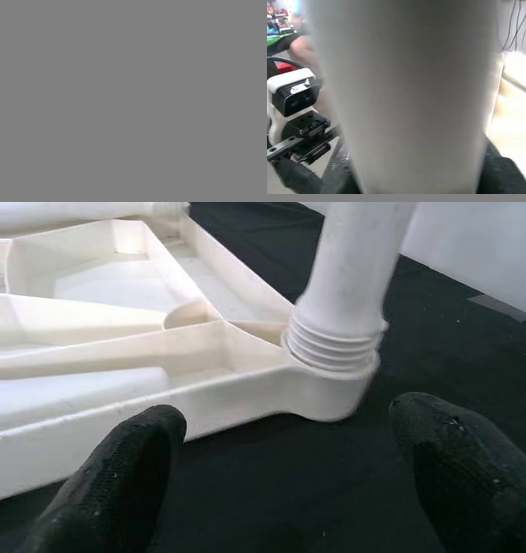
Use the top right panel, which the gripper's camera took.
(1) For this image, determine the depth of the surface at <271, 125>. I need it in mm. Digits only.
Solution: 188
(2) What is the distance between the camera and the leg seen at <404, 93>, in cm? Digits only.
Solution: 4.8
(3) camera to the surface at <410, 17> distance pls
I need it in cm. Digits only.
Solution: 4.0
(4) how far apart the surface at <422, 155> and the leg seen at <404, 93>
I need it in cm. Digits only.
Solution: 2.4
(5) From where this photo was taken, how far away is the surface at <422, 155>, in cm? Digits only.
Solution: 5.7
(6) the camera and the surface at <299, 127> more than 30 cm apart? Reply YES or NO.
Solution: NO
